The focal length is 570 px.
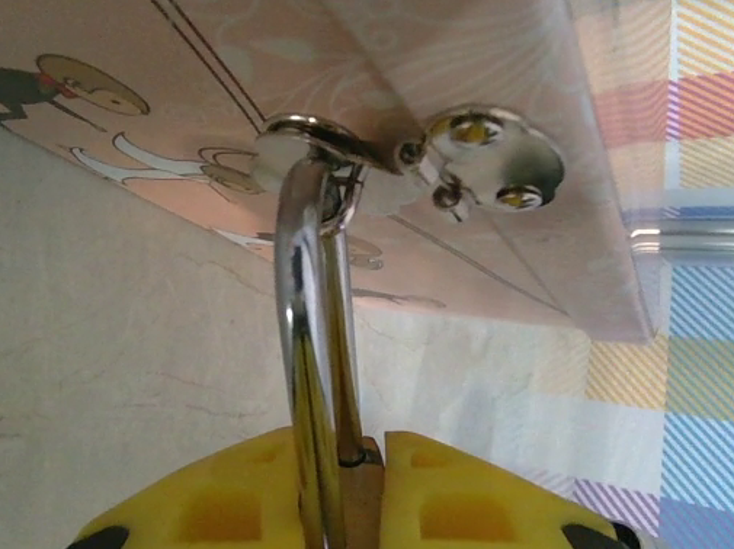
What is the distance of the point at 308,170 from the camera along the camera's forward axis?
6.3 centimetres

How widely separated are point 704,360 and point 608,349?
0.317 feet

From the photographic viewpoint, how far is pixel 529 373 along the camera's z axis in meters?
0.40

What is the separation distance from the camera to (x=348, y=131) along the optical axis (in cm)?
6.6

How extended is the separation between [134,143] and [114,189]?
0.03m

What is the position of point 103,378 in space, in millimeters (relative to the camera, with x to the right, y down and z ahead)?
(-50, 20, 106)

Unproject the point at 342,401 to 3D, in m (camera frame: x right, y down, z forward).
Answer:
(-0.003, 0.016, 0.072)

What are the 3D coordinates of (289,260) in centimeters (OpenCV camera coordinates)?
(-0.8, -0.1, 5.9)

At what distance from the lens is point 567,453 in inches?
21.47

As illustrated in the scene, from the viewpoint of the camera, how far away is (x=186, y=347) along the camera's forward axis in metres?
0.12

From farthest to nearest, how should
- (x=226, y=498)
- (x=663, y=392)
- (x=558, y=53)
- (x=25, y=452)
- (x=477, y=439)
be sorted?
(x=663, y=392), (x=477, y=439), (x=25, y=452), (x=226, y=498), (x=558, y=53)

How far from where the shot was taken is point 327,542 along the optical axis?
6.4 centimetres

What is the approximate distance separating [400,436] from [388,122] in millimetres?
48

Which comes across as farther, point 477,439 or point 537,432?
point 537,432

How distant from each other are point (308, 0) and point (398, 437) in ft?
0.21

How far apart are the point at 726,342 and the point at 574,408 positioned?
0.21 metres

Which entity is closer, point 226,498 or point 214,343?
point 226,498

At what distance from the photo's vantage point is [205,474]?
0.07 m

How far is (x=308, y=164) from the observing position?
64 mm

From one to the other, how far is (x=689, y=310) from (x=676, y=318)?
17 millimetres

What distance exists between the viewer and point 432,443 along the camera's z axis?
86mm

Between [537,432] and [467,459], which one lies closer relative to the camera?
[467,459]

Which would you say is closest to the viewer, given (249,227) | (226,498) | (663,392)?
(226,498)
